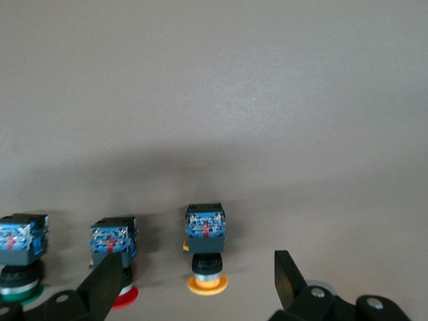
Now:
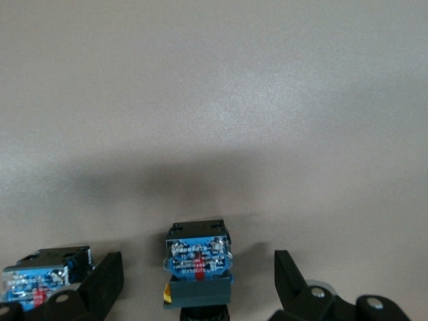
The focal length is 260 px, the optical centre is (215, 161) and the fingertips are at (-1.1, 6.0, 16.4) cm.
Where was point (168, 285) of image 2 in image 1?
[186, 241]
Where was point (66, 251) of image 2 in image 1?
[122, 219]
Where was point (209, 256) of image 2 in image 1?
[212, 224]
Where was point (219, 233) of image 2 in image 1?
[218, 211]
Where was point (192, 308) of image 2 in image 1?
[200, 254]
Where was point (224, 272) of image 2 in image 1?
[220, 233]
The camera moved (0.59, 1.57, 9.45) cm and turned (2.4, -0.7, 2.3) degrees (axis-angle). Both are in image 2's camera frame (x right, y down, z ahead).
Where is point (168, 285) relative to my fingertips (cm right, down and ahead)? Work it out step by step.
In image 1: (186, 241)
Lens distortion: small
With the camera's turn undone = (186, 241) rotated by (-2.4, 0.7, -2.3) degrees = (192, 254)
Parallax in y = 254 - 285 = -31 px
Pixels from centre = 254 - 161 = 93 px
Depth = (focal length · move down - pixels from centre · move ahead) / parallax = (260 · 1.57 - 93 · 9.45) / (-31) = (408.2 - 878.85) / (-31) = -470.65 / (-31) = 15.2 cm
Right of the camera = (x - centre x) · depth / focal length = (168 - 215) · 15.2 / 260 = -2.7 cm
Down from the camera = (y - centre y) · depth / focal length = (285 - 161) · 15.2 / 260 = 7.2 cm
Offset = (right, down, depth) - fingertips = (-2.7, 7.2, 15.2) - (-1.1, 6.0, 16.4) = (-1.6, 1.2, -1.2) cm
Between the fingers? maybe
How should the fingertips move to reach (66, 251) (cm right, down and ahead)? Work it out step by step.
In image 1: (122, 219)
Lens distortion: small
With the camera's turn undone = (122, 219) rotated by (-2.4, 0.7, -2.3) degrees = (127, 234)
Parallax in x = 127 - 66 = 61 px
Pixels from centre = 127 - 215 = -88 px
Depth = (focal length · move right - pixels from centre · move ahead) / parallax = (260 · 0.59 - (-88) · 9.45) / 61 = (153.4 - (-831.6)) / 61 = 985 / 61 = 16.1 cm
Right of the camera = (x - centre x) · depth / focal length = (66 - 215) · 16.1 / 260 = -9.2 cm
Down from the camera = (y - centre y) · depth / focal length = (251 - 161) · 16.1 / 260 = 5.6 cm
Offset = (right, down, depth) - fingertips = (-9.2, 5.6, 16.1) - (-1.1, 6.0, 16.4) = (-8.1, -0.4, -0.3) cm
Between the fingers? no
